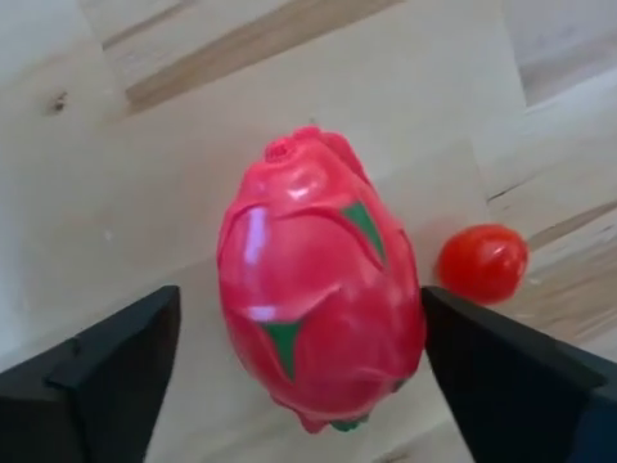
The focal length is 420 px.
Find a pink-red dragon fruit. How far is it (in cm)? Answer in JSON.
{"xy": [321, 296], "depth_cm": 8.2}
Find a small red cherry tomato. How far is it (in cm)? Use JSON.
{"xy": [482, 263], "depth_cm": 11.7}
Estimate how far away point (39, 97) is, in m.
0.105
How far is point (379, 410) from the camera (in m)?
0.135
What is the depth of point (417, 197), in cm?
12.8
